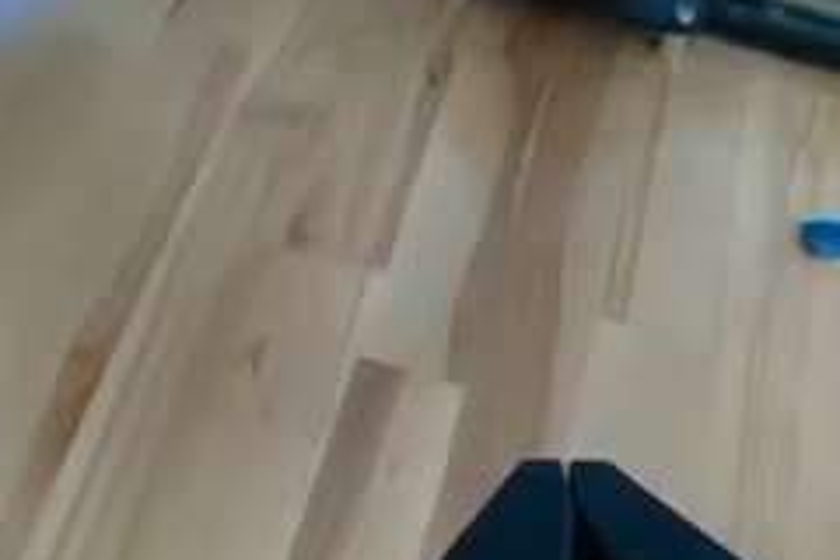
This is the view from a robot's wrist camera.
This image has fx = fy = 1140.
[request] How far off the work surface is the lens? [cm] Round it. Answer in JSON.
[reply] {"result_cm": 40}
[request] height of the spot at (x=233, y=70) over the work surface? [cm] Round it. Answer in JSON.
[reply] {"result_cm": 0}
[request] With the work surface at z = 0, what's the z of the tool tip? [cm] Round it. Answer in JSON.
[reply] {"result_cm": 29}
